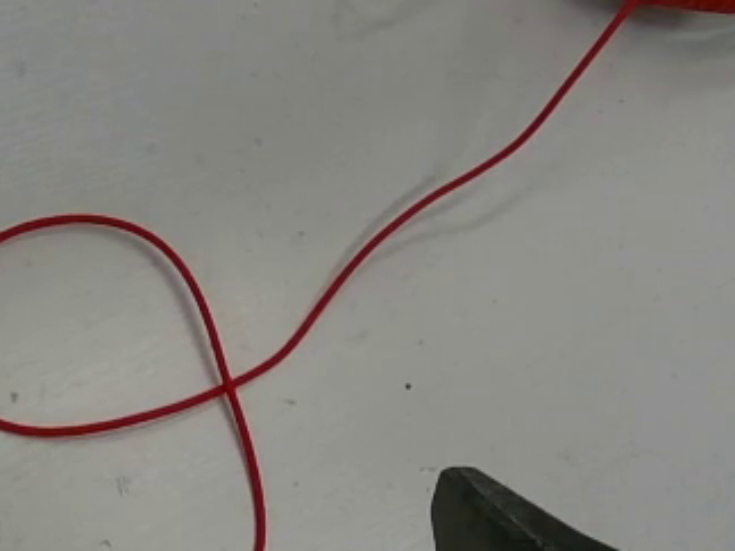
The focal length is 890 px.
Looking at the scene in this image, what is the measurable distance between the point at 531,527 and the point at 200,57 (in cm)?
26.9

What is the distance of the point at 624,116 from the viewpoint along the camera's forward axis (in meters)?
0.423

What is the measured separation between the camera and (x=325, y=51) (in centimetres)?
36.6

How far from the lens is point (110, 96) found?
320 mm

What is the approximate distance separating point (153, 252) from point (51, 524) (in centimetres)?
10.0

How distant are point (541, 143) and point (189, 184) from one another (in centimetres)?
15.6

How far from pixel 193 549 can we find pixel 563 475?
0.148 m

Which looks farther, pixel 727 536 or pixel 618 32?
pixel 618 32

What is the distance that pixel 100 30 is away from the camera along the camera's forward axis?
327 mm

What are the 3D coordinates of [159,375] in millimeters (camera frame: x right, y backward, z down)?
(-70, -293, 33)

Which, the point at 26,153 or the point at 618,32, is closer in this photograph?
the point at 26,153

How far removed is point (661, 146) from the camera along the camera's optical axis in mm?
427

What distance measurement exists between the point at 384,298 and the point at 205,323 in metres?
0.071

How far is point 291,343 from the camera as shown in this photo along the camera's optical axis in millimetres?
317

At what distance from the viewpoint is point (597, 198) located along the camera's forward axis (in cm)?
40.2

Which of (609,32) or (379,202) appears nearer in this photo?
(379,202)

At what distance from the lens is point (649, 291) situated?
39.6 centimetres

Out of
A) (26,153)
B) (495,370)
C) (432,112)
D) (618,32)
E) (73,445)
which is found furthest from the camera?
(618,32)

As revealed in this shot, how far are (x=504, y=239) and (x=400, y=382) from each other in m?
0.079

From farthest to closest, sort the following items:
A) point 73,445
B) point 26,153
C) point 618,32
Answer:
point 618,32, point 26,153, point 73,445

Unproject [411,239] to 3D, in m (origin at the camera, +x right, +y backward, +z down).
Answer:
(0.016, -0.354, -0.013)

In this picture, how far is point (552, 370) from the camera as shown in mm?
362

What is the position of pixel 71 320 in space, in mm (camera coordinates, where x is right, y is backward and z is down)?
(-98, -286, 15)
